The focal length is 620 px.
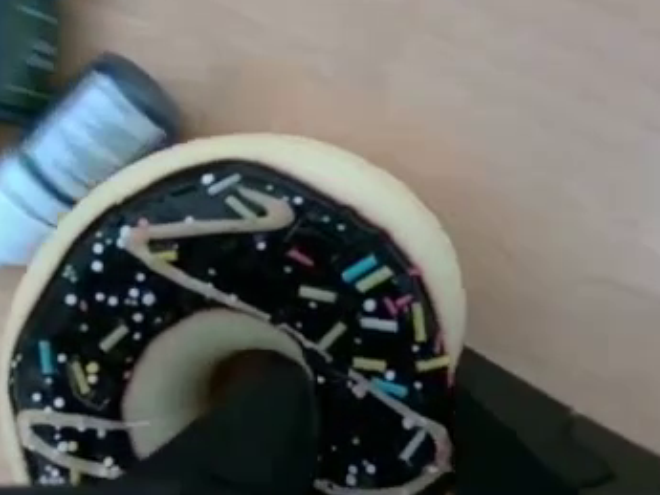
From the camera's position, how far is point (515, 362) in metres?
0.11

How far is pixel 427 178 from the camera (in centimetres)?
11.2

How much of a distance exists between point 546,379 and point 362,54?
0.07 m

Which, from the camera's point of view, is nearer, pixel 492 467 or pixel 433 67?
pixel 492 467

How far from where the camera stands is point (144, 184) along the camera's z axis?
0.08 m

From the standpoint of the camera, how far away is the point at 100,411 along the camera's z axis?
0.09 metres

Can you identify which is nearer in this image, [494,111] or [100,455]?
[100,455]

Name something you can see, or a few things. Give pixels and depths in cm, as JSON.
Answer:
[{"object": "table", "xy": [647, 98], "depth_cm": 10.7}, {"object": "doughnut", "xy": [236, 337], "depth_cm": 8.6}]

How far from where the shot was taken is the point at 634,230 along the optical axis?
108mm

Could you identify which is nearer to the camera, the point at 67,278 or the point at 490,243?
the point at 67,278

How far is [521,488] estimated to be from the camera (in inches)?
2.66

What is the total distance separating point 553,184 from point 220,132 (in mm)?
61

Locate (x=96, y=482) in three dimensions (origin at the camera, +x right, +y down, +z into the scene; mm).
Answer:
(-34, 35, 88)

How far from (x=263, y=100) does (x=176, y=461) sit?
0.237ft

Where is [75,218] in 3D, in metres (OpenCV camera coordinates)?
(-0.036, -0.004, 0.085)

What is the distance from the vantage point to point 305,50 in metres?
0.11

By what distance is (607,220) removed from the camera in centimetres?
10.8

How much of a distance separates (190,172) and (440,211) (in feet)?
0.16
